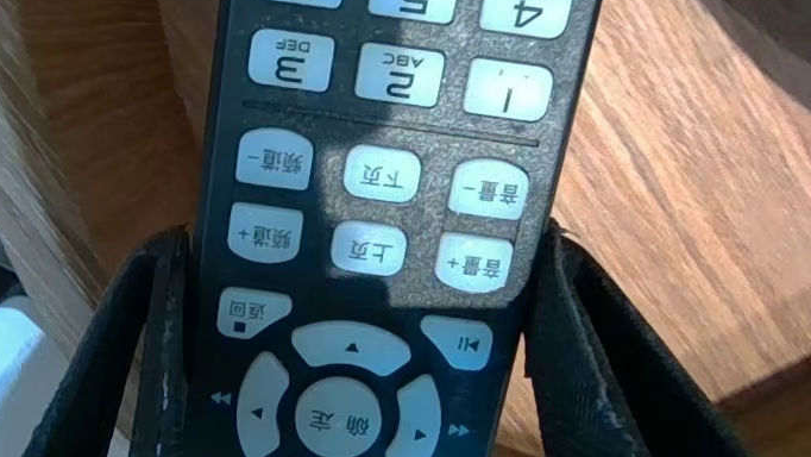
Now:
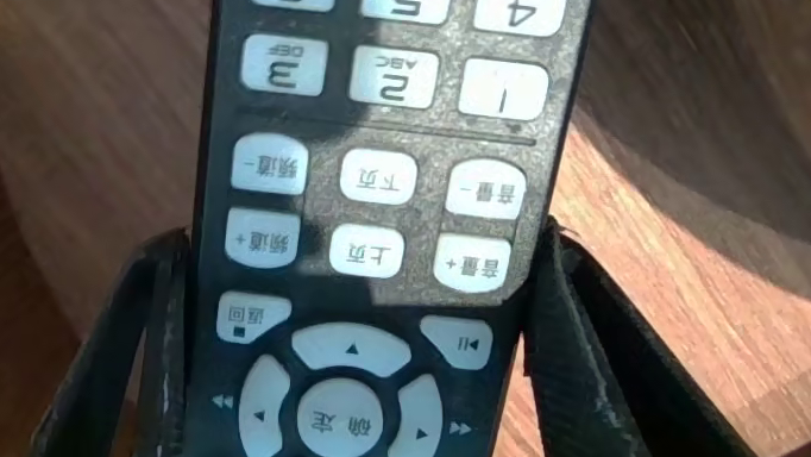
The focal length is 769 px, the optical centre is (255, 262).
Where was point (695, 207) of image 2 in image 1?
[804, 75]
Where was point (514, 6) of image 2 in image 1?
moved
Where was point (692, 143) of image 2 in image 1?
[806, 13]
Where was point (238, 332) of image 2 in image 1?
moved
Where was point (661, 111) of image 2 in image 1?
out of view
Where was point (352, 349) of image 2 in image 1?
moved
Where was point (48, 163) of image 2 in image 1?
[206, 27]
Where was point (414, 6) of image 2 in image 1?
moved
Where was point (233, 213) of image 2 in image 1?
moved
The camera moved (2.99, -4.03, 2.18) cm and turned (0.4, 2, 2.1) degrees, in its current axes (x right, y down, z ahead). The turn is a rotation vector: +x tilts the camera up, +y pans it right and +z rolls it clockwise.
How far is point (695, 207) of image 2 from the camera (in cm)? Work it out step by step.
Same point in image 1: (804, 75)
Lens distortion: small
Without the rotation = (804, 75) rotated by (-0.4, -2, -2.1) degrees = (757, 66)
Shift in y = 66 − 207 = -141 px
Pixels from centre = 66 − 262 = -196 px
Depth = (focal length × move down − pixels from centre × move ahead) ÷ shift = (769 × (-4.03) − (-196) × 2.18) ÷ (-141) = (-3099.07 − (-427.28)) ÷ (-141) = -2671.79 ÷ (-141) = 18.9 cm
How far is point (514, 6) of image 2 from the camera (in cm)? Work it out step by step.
Same point in image 1: it moved, so can't triangulate
Depth ≈ 9.4 cm
